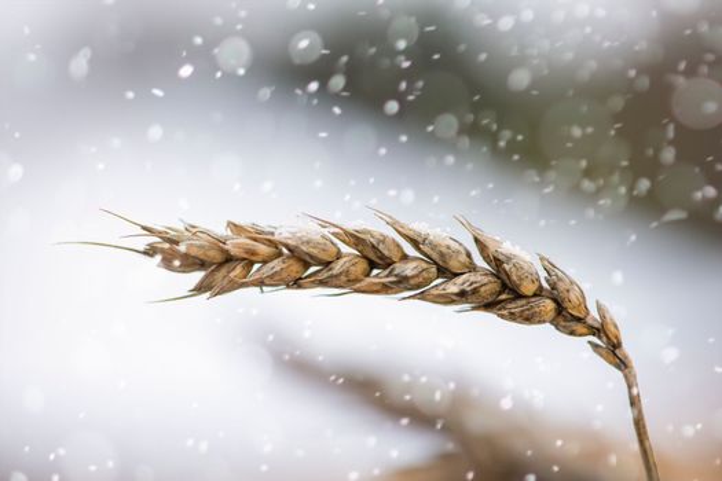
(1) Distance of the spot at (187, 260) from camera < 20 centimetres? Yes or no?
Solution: Yes
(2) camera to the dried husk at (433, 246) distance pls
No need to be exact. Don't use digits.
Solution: Fourteen centimetres
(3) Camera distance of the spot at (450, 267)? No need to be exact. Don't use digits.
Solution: Fourteen centimetres
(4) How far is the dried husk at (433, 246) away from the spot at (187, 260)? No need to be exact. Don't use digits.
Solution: Three centimetres
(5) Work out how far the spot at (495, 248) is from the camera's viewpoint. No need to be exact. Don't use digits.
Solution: Fourteen centimetres
